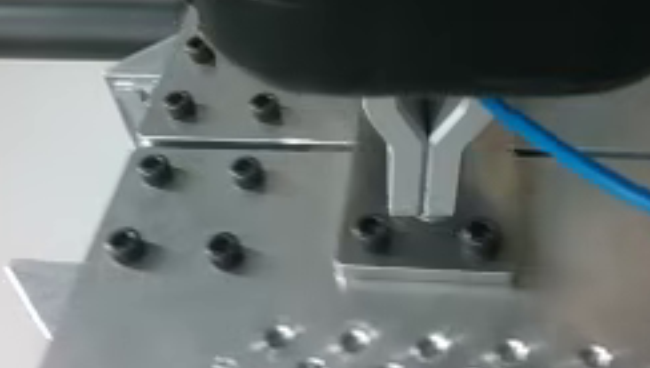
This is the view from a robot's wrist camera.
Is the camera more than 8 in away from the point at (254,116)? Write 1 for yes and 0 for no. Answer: 1
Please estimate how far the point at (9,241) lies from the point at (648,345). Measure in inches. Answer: 42.5 in
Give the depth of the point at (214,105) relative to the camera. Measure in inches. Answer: 10.9 in
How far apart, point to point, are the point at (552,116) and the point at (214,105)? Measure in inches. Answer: 4.5 in
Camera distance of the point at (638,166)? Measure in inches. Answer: 9.4 in
